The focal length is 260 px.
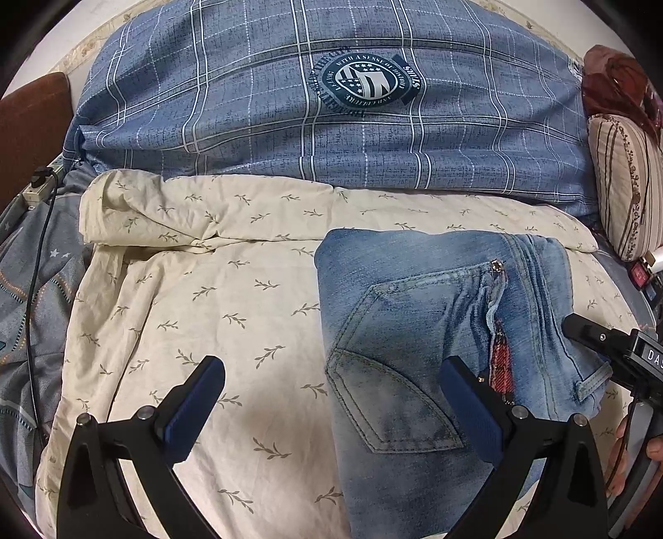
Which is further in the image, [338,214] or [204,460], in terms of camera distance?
[338,214]

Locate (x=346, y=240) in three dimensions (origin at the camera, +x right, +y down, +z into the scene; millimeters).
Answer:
(12, -33, 188)

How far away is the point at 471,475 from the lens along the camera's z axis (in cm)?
9.2

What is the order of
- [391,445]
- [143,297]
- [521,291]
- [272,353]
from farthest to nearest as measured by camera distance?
1. [143,297]
2. [272,353]
3. [521,291]
4. [391,445]

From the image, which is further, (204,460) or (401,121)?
(401,121)

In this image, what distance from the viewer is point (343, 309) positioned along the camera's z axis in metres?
0.157

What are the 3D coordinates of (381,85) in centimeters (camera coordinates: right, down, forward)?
(6.7, -26.6, 25.7)

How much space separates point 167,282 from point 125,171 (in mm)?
175

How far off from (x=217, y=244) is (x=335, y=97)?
9.32 inches

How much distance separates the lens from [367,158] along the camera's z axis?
301 mm

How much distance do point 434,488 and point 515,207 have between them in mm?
397

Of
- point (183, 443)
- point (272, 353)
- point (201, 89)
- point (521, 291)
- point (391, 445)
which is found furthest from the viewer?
point (201, 89)

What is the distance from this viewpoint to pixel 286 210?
306 mm

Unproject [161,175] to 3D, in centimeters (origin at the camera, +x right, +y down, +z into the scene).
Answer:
(-24.8, -16.1, 28.7)

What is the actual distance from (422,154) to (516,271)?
9.20 inches

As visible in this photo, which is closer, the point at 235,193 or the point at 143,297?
the point at 143,297

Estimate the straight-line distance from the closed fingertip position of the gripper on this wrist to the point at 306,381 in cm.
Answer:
6.2

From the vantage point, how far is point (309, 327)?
210 millimetres

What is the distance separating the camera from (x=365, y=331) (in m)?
0.146

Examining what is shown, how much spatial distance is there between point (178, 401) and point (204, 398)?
0.015 m

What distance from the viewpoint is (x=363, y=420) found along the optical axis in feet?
0.416

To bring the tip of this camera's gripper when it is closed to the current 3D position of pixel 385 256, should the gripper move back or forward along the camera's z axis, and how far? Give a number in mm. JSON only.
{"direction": "forward", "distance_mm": 39}

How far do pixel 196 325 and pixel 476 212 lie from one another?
37.1cm

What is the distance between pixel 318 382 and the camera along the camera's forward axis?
17.7cm

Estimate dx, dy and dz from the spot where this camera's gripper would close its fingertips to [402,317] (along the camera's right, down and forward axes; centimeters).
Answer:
(4.3, -1.6, 1.4)

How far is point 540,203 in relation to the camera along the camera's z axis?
0.333m

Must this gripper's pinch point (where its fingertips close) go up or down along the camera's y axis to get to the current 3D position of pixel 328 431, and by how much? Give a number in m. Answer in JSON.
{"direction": "down", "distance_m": 0.065}
